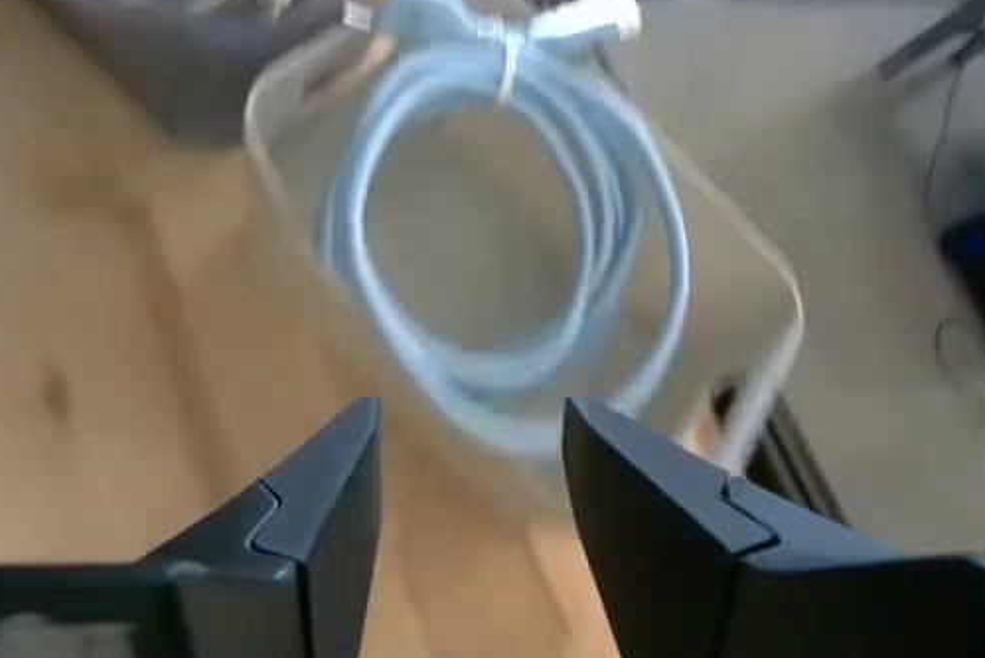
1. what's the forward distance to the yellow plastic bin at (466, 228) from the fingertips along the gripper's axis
8.0 in
